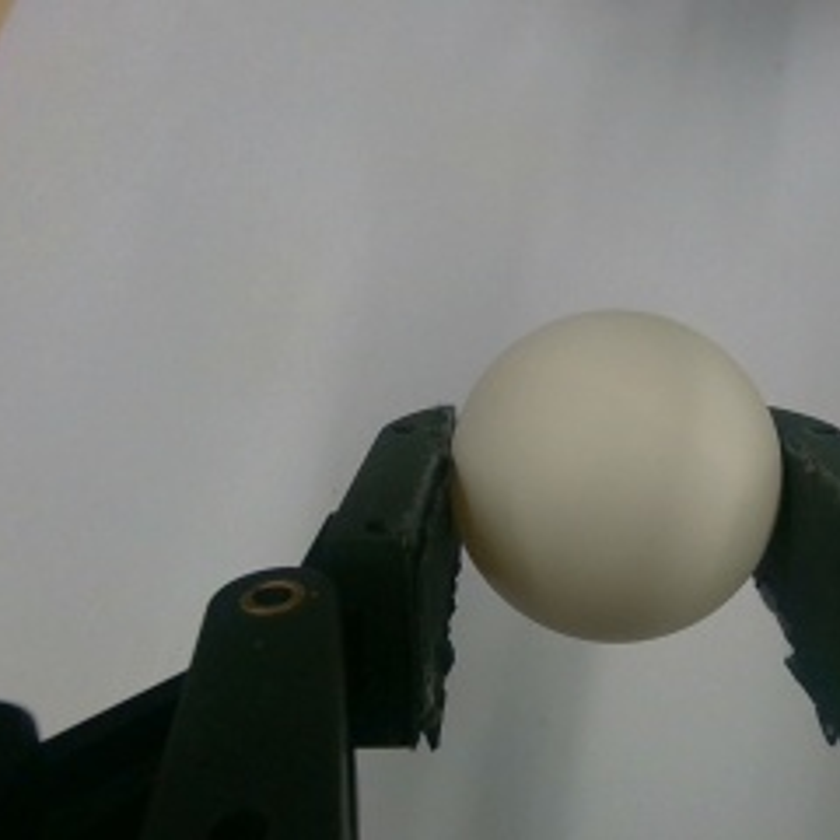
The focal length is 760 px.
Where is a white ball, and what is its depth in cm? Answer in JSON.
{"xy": [614, 446], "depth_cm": 8.1}
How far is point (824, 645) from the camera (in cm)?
7.9
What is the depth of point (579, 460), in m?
0.081
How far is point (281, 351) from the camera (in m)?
0.286
